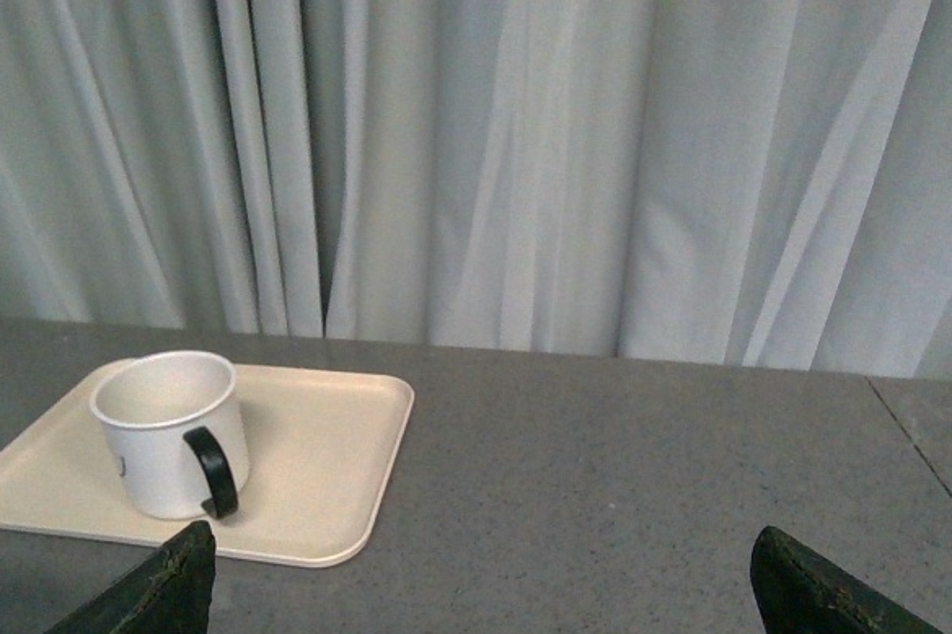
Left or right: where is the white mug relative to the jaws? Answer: left
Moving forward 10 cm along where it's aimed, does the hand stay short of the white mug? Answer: yes
